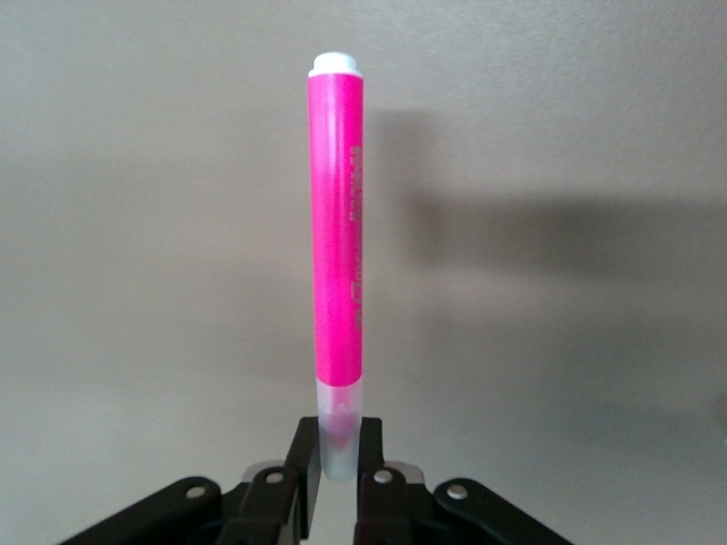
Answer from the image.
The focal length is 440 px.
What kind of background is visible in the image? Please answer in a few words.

A plain, pale greyish surface with shadows

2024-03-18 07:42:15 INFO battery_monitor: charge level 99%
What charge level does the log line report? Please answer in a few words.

99%

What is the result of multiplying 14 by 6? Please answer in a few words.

84

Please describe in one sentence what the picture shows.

A bright pink marker with a white end and a translucent cap is held upright between two black gripper fingers in front of a plain greyish surface.

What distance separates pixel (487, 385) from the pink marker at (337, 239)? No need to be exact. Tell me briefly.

They're about 13 cm apart.

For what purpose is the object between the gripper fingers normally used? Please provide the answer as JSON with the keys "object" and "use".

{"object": "marker", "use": "writing, drawing or highlighting"}

